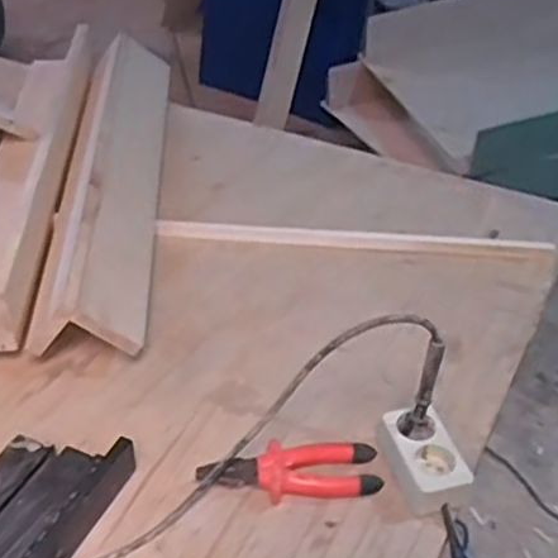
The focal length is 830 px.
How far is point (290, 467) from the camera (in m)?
0.792
